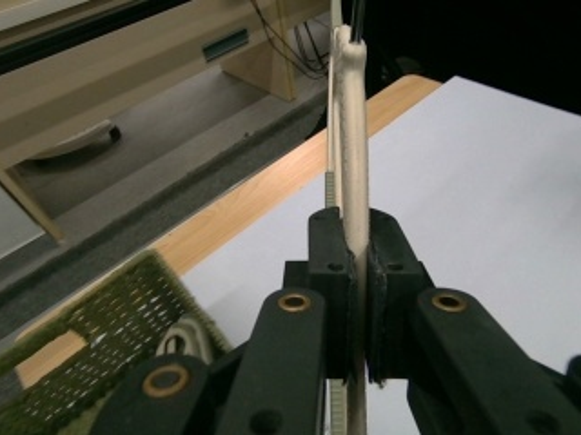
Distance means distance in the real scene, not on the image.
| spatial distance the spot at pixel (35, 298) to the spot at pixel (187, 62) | 95.7 cm |
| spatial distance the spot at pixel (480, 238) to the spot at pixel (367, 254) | 42.7 cm |
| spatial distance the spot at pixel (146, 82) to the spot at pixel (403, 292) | 151.8 cm |
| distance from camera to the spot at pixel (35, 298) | 128.8 cm |
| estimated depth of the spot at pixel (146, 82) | 141.2 cm |
